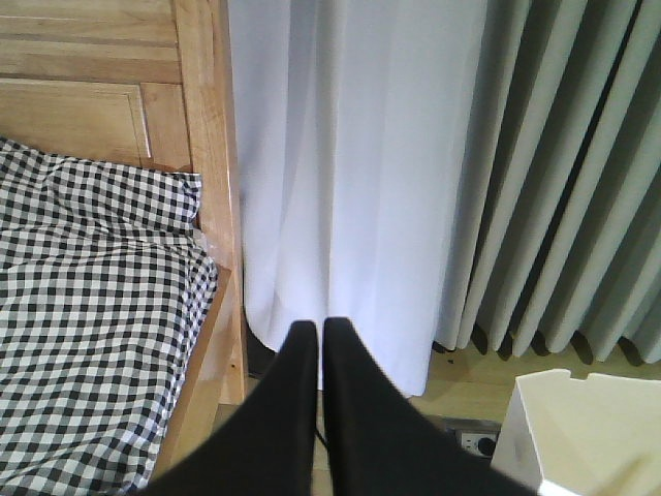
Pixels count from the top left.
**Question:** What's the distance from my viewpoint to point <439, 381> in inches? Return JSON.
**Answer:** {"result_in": 50.5}

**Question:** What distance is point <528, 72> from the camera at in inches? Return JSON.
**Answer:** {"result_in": 37.4}

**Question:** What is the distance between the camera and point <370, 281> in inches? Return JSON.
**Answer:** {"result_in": 40.5}

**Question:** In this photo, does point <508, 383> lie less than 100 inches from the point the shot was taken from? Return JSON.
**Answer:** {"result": true}

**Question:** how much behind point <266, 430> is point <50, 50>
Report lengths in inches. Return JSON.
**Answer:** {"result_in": 26.8}

